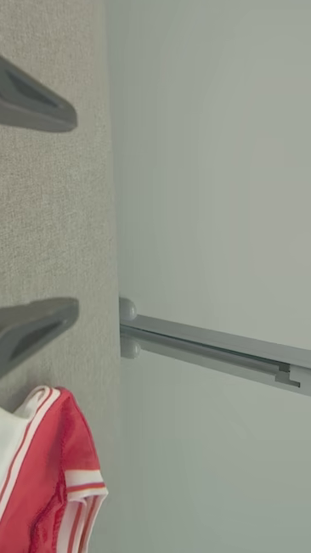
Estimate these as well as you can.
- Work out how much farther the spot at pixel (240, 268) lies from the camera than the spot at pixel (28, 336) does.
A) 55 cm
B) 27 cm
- A) 55 cm
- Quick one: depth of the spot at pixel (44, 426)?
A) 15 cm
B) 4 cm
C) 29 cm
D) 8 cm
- C) 29 cm
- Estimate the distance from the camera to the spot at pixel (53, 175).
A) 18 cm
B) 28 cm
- B) 28 cm
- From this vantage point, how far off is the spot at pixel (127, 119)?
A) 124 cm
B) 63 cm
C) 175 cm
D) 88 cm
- B) 63 cm
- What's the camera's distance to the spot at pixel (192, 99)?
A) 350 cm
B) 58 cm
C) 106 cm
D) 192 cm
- B) 58 cm
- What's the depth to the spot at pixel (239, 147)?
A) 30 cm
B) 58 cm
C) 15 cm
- B) 58 cm
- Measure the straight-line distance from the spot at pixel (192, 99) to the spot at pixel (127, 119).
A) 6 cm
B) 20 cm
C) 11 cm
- C) 11 cm
